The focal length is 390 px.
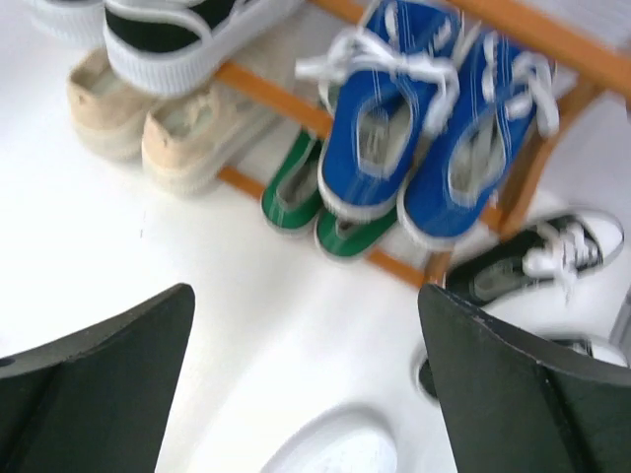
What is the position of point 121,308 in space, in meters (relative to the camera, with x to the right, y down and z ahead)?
(-0.216, 0.077, 0.428)

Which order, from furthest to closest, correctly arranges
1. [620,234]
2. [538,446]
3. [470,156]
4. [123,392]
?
[620,234] > [470,156] > [123,392] > [538,446]

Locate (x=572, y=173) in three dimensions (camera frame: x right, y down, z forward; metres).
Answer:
(0.325, -0.084, 0.484)

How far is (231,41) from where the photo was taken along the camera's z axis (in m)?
0.326

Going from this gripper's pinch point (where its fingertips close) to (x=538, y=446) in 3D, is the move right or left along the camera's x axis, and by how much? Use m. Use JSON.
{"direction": "right", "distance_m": 0.046}

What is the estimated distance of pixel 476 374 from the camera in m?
0.098

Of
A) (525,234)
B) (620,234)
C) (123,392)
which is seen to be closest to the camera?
(123,392)

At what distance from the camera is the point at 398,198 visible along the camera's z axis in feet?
1.017

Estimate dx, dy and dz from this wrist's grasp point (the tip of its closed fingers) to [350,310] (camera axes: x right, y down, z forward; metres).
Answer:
(0.045, 0.064, 0.309)

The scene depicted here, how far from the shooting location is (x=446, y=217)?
0.274 meters

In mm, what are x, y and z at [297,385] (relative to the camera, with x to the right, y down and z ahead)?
(-20, 163, 430)

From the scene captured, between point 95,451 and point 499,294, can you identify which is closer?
point 95,451

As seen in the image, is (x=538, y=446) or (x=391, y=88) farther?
(x=391, y=88)

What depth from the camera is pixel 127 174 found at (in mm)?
467

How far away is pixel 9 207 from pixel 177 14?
0.330m

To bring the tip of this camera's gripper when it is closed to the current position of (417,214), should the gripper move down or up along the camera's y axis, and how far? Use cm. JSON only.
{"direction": "up", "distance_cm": 3.9}

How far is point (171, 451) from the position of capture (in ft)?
1.307

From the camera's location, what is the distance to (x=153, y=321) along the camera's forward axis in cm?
11.0

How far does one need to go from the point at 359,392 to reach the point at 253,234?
0.221m

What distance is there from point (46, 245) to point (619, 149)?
650mm

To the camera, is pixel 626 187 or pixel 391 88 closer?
pixel 391 88

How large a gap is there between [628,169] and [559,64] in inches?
11.60

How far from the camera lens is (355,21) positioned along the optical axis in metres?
0.375

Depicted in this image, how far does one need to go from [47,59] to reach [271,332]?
45.2cm

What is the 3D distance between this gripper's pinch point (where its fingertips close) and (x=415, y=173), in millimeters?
187

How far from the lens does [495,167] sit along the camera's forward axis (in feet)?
0.920

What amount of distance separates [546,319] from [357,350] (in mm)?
248
